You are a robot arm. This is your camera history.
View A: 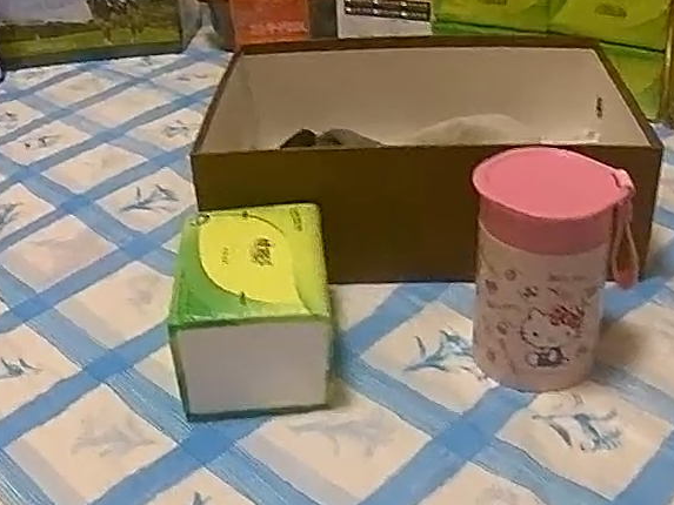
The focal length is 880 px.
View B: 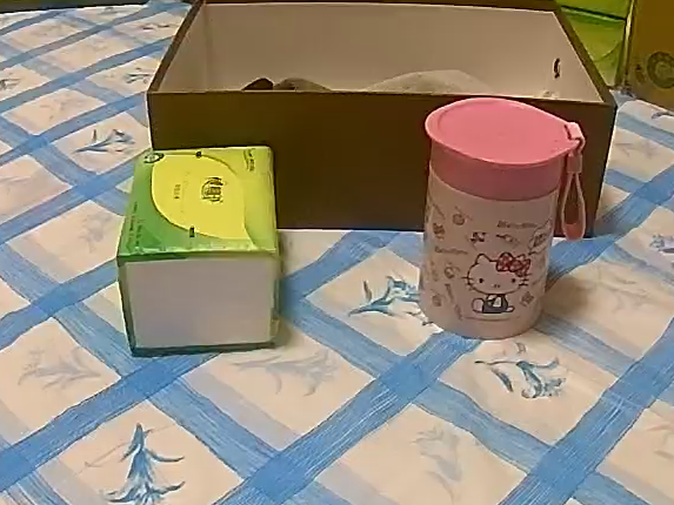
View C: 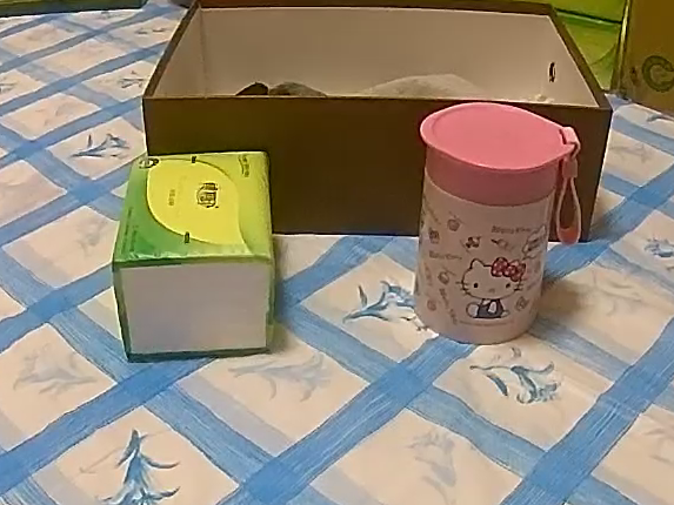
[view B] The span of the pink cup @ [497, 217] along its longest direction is 16 cm.
